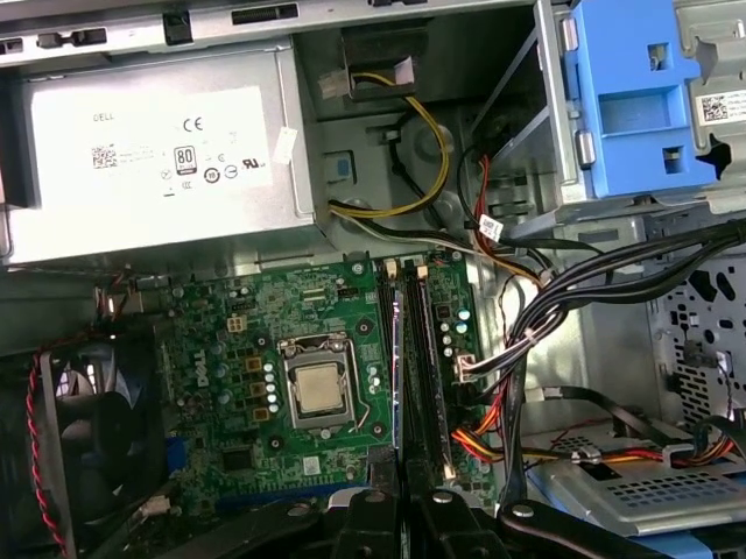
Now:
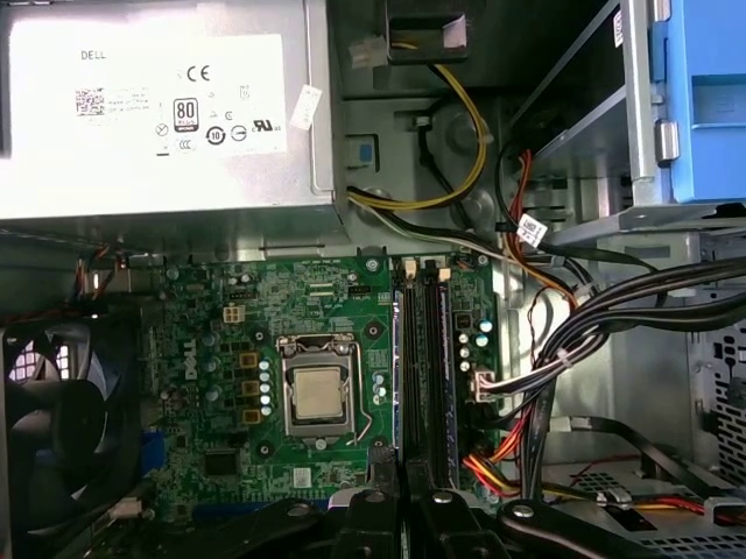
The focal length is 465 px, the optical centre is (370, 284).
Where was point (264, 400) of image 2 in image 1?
[270, 398]
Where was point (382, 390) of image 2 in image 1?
[377, 380]
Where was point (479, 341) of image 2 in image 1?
[459, 328]
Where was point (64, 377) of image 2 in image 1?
[95, 392]
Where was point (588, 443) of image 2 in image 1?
[566, 411]
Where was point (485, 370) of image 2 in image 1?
[466, 354]
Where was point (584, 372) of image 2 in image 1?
[558, 347]
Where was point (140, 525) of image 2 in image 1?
[170, 520]
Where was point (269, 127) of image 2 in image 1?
[256, 164]
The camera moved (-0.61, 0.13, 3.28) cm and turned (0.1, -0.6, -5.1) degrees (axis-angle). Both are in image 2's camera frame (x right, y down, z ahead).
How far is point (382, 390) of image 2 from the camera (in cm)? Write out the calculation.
In image 1: (377, 380)
Lens distortion: small
With the camera's turn undone = (377, 380) rotated by (-0.1, 0.6, 5.1) degrees = (373, 381)
Disparity in x = 373 - 382 = -9 px, too small to triangulate
Depth: about 29.6 cm
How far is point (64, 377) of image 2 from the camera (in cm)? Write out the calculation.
In image 1: (95, 392)
Lens distortion: small
With the camera's turn undone = (95, 392) rotated by (-0.1, 0.6, 5.1) degrees = (93, 368)
Disparity in x = 93 - 64 = 29 px
Pixels from centre = 93 - 370 = -277 px
Depth = (focal length * move right - pixels from centre * move ahead) / disparity = (465 * (-0.61) - (-277) * 3.28) / 29 = (-283.65 - (-908.56)) / 29 = 624.91 / 29 = 21.5 cm
